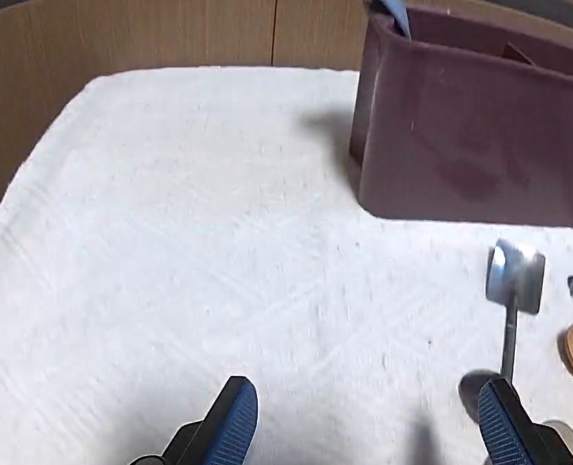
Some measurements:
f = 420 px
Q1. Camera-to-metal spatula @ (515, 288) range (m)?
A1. 0.197

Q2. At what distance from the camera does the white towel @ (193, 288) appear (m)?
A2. 0.194

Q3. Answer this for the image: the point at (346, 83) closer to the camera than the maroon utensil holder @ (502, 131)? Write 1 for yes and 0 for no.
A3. 0

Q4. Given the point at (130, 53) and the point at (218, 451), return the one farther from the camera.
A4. point at (130, 53)

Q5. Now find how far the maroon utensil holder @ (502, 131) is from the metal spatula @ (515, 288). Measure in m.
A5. 0.083

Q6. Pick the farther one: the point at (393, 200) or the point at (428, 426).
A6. point at (393, 200)

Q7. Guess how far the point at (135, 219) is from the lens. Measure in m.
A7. 0.226

